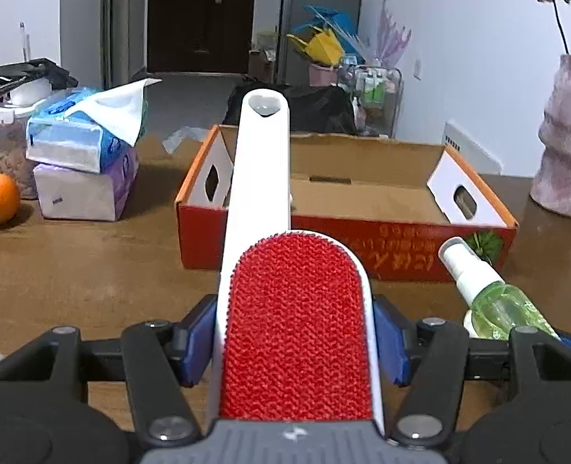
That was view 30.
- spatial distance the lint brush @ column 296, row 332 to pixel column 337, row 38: 103 inches
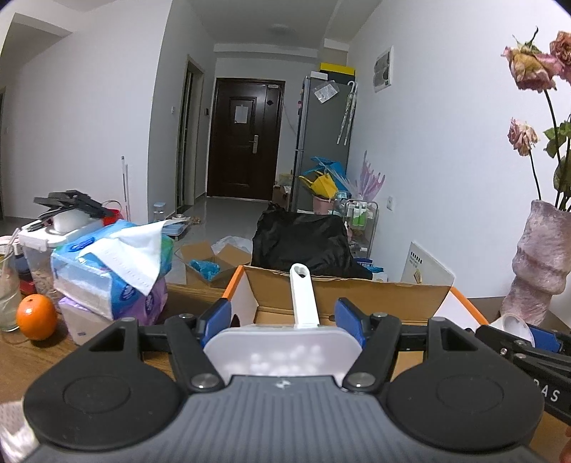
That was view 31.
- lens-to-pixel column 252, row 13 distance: 96 inches
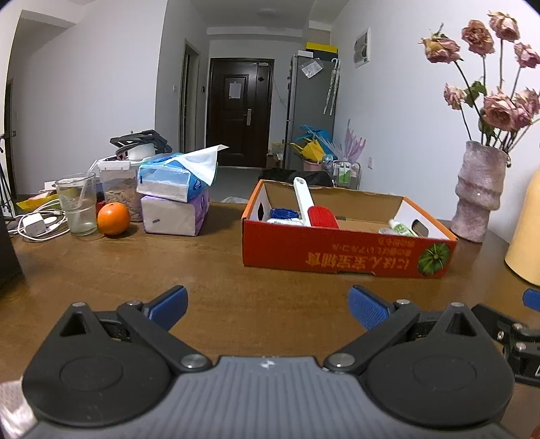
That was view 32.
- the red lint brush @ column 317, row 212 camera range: 16 inches
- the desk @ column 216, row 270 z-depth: 13 inches
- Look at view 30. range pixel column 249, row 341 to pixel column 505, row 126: 50 inches
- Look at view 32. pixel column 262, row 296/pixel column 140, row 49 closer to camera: pixel column 262, row 296
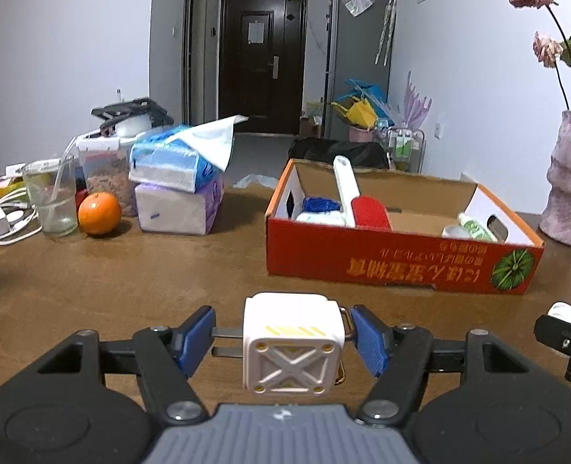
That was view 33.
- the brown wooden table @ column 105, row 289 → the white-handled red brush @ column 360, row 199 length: 13 inches
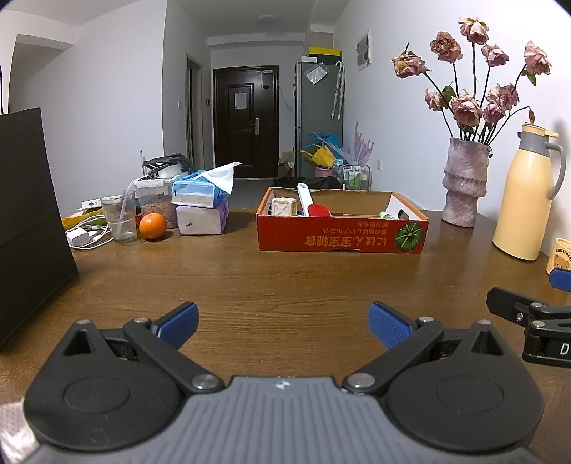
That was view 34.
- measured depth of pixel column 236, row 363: 10 inches
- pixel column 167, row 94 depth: 94 inches
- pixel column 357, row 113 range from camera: 93 inches
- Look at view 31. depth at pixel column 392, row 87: 63 inches
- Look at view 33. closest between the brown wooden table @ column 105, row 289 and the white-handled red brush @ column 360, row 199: the brown wooden table
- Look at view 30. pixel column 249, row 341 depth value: 5 inches
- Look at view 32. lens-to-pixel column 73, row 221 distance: 14 inches
